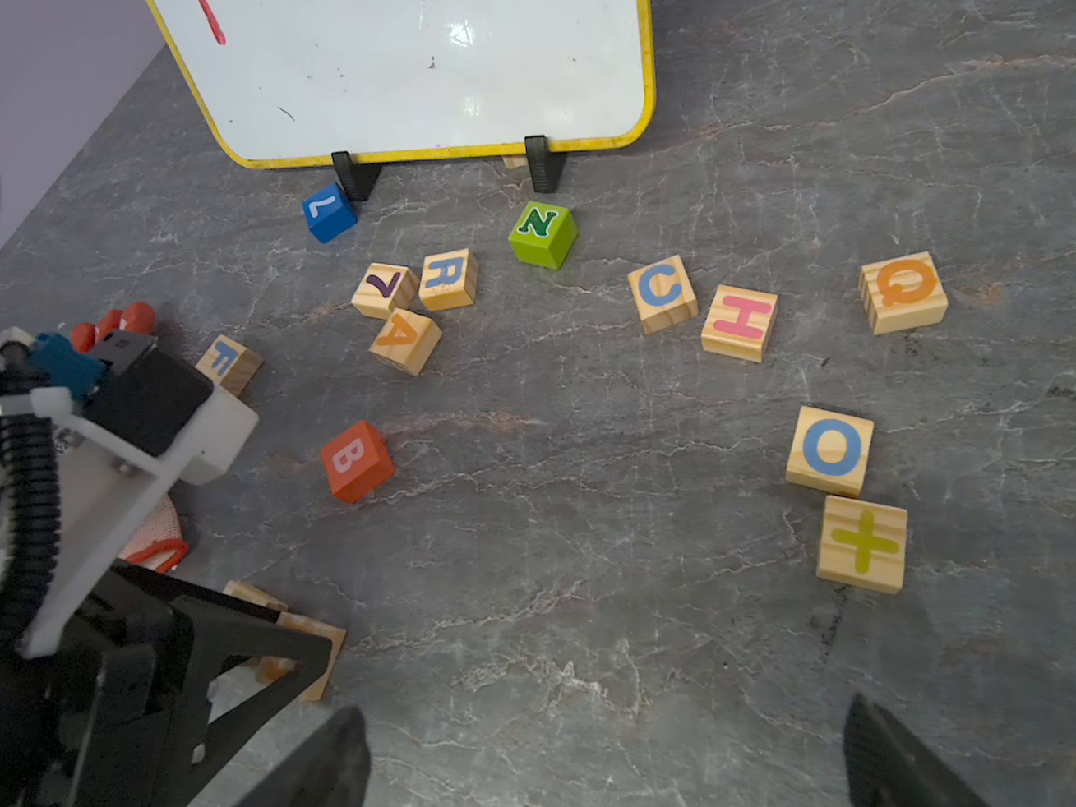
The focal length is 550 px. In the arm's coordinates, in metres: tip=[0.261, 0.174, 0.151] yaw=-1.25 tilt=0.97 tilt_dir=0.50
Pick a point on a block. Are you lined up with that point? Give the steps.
Block: pixel (865, 530)
Going straight down, the gripper lands at: (696, 741)
Offset right in the image ≈ 0.072 m
Offset up in the image ≈ 0.069 m
Image right, in the arm's axes = (cos(yaw), sin(yaw)) = (cos(-1.25), sin(-1.25)) = (0.315, -0.949)
Image up, in the arm's axes = (-sin(yaw), cos(yaw)) = (0.949, 0.315)
Move = offset right * image right + offset up * image up = 0.072 * (0.315, -0.949) + 0.069 * (0.949, 0.315) = (0.088, -0.047) m
Goal = tip + move = (0.261, 0.174) + (0.088, -0.047) = (0.349, 0.127) m
Distance to move = sqrt(0.088^2 + (-0.047)^2) = 0.100 m
Lined up (within 0.02 m)? 0.100 >= 0.02, so no
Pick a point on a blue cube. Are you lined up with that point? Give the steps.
Blue cube: pixel (329, 215)
Going straight down, the gripper lands at: (696, 741)
Offset right in the image ≈ -0.229 m
Offset up in the image ≈ 0.296 m
Image right, in the arm's axes = (cos(yaw), sin(yaw)) = (cos(-1.25), sin(-1.25)) = (0.315, -0.949)
Image up, in the arm's axes = (-sin(yaw), cos(yaw)) = (0.949, 0.315)
Move = offset right * image right + offset up * image up = -0.229 * (0.315, -0.949) + 0.296 * (0.949, 0.315) = (0.209, 0.311) m
Goal = tip + move = (0.261, 0.174) + (0.209, 0.311) = (0.470, 0.485) m
Distance to move = sqrt(0.209^2 + 0.311^2) = 0.375 m
Lined up (within 0.02 m)? 0.375 >= 0.02, so no
